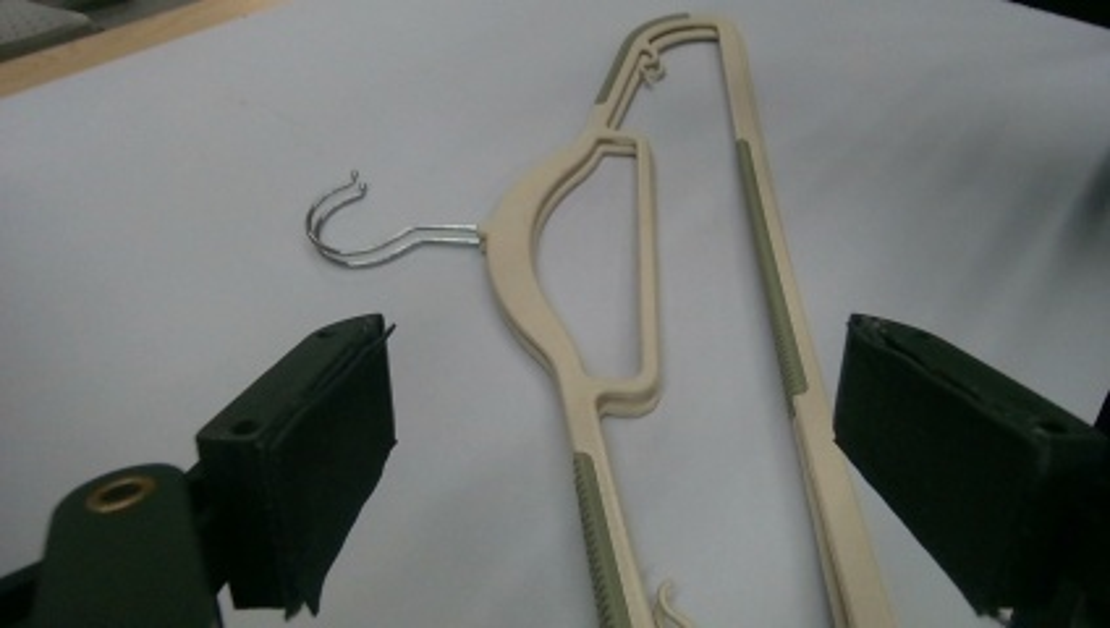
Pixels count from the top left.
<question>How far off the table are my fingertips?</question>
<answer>8.6 cm</answer>
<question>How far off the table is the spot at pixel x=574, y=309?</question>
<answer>0.0 cm</answer>
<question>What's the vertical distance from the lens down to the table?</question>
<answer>18.1 cm</answer>
